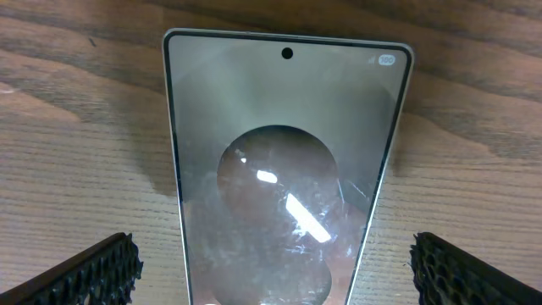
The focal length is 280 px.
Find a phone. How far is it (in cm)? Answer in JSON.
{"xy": [284, 101], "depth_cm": 9.5}
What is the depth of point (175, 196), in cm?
11.7
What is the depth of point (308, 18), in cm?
8.8
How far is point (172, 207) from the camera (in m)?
0.119
